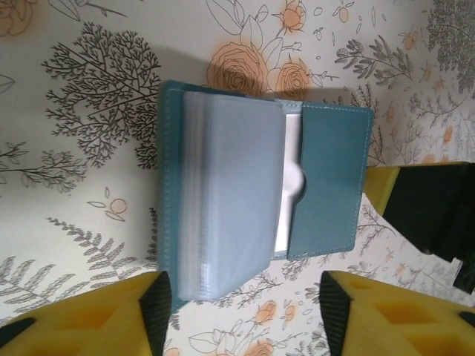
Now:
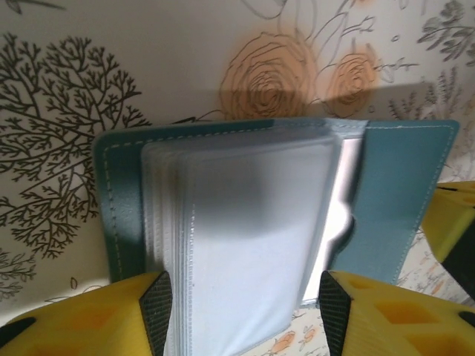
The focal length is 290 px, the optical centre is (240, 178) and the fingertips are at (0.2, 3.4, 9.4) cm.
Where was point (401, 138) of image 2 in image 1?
[329, 116]
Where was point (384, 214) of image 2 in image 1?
[329, 178]
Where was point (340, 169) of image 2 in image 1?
[286, 137]
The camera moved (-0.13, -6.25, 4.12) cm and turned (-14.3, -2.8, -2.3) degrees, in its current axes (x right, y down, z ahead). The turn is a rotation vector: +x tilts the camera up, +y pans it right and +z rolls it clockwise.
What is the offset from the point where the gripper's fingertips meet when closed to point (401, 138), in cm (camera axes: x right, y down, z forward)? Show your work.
Same point in image 1: (329, 116)
Lens distortion: small
With the camera's turn undone = (329, 116) rotated by (14.3, 2.8, 2.3) degrees = (358, 37)
Parallax in y = 37 - 138 = -101 px
Pixels from centre = 37 - 178 = -141 px
Depth = (focal length × move down - pixels from centre × move ahead) / parallax = (290 × (-6.25) - (-141) × 4.12) / (-101) = (-1812.5 - (-580.92)) / (-101) = -1231.58 / (-101) = 12.2 cm
Right of the camera = (x - centre x) × depth / focal length = (401 - 240) × 12.2 / 290 = 6.8 cm
Down from the camera = (y - centre y) × depth / focal length = (138 - 178) × 12.2 / 290 = -1.7 cm
Offset = (right, down, depth) - fingertips = (6.8, -1.7, 12.2) - (0.2, 3.4, 9.4) = (6.6, -5.1, 2.8) cm
Between the fingers? no
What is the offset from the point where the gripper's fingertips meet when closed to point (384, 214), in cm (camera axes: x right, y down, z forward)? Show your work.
Same point in image 1: (329, 178)
Lens distortion: small
With the camera's turn undone = (329, 178) rotated by (14.3, 2.8, 2.3) degrees = (349, 108)
Parallax in y = 108 - 214 = -106 px
Pixels from centre = 108 - 178 = -70 px
Depth = (focal length × move down - pixels from centre × move ahead) / parallax = (290 × (-6.25) - (-70) × 4.12) / (-106) = (-1812.5 - (-288.4)) / (-106) = -1524.1 / (-106) = 14.4 cm
Right of the camera = (x - centre x) × depth / focal length = (384 - 240) × 14.4 / 290 = 7.2 cm
Down from the camera = (y - centre y) × depth / focal length = (214 - 178) × 14.4 / 290 = 1.8 cm
Offset = (right, down, depth) - fingertips = (7.2, 1.8, 14.4) - (0.2, 3.4, 9.4) = (7.0, -1.6, 5.0) cm
Between the fingers? no
